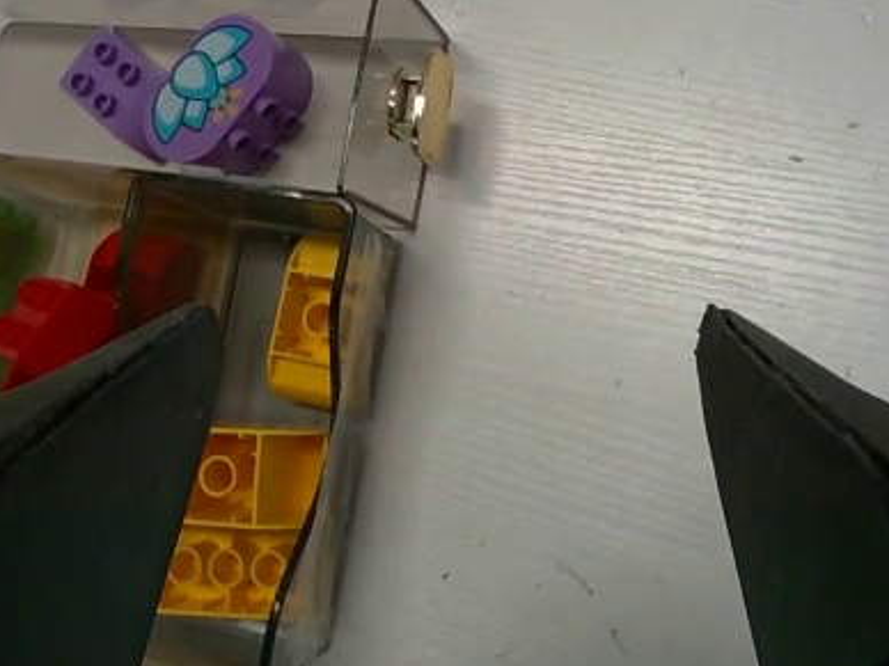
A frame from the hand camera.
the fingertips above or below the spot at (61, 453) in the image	above
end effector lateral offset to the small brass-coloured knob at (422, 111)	19 mm left
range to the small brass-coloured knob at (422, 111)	303 mm
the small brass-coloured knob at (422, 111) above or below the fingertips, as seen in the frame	above
